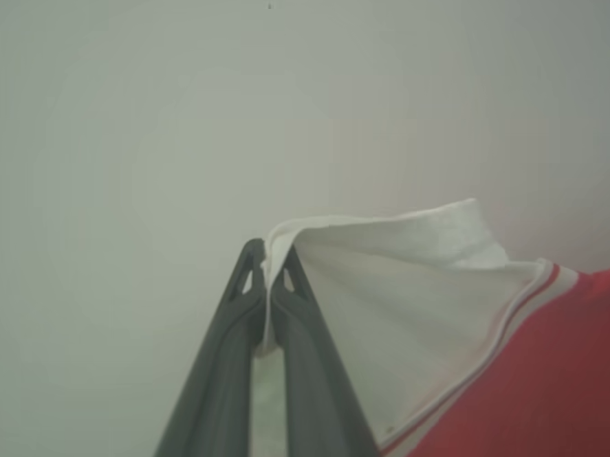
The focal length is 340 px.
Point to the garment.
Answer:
(567, 385)

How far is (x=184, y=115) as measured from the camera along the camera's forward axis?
0.296 metres

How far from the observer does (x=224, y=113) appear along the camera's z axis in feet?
0.993

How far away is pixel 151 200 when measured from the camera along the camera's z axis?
30.4 cm

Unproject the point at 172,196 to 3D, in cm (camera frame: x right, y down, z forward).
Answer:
(-12.4, -3.0, 30.8)

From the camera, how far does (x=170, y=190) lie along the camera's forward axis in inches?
12.07

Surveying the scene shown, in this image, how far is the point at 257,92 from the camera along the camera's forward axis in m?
0.307

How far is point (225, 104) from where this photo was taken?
303 millimetres

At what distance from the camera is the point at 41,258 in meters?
0.303

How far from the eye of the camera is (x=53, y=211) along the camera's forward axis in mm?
286
